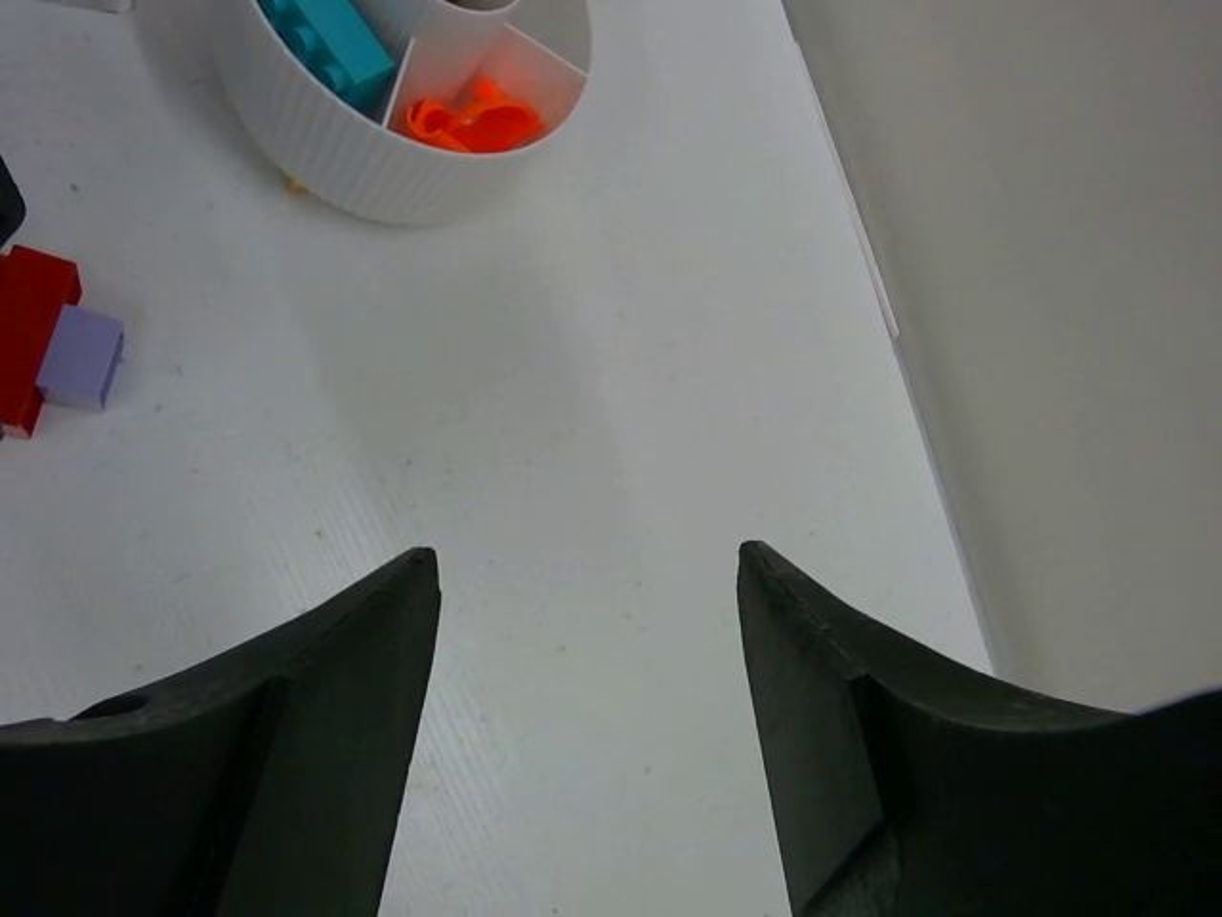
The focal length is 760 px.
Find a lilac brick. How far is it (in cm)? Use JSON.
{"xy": [86, 342], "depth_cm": 27.4}
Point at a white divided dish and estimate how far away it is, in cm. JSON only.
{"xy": [363, 167], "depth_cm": 29.9}
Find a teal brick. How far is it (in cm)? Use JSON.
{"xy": [325, 33], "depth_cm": 27.2}
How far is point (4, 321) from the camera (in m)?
0.259
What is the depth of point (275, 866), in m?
0.077
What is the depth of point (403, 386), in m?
0.366
